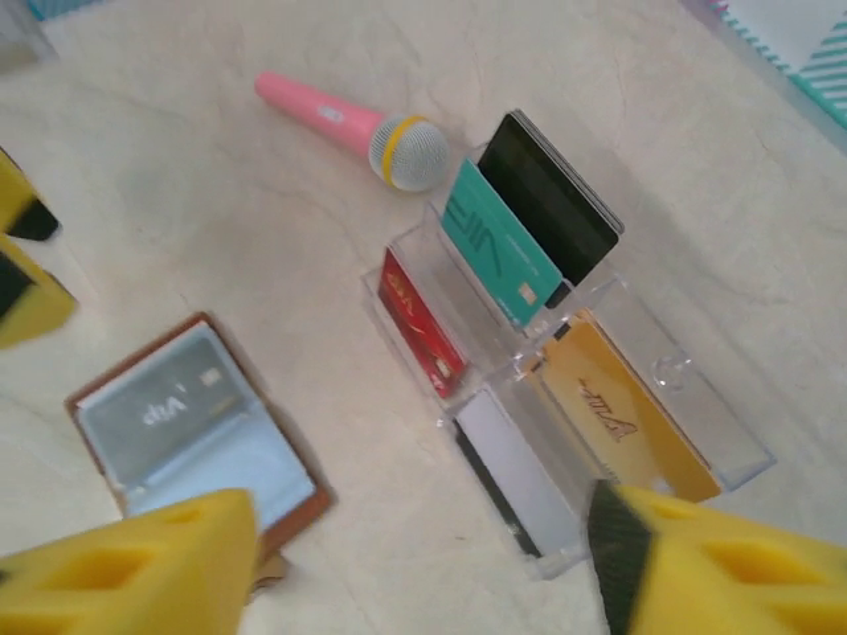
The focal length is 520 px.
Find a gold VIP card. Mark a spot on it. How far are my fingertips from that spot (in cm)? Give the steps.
Where the fingertips would meet: at (425, 515), depth ≈ 9.3 cm
Gold VIP card: at (630, 433), depth ≈ 22.7 cm
Ahead = object depth - fingertip depth = 22.7 - 9.3 = 13.4 cm
Right of the fingertips ≈ 9.2 cm
Down from the fingertips ≈ 1.5 cm
Straight-line distance = √(ahead² + right² + down²) = √(13.4² + 9.2² + 1.5²) = 16.3 cm
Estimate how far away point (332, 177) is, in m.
0.394
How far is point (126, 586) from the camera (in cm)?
6.1
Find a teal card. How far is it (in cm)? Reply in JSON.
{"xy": [500, 252], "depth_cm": 27.6}
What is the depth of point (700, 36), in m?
0.431
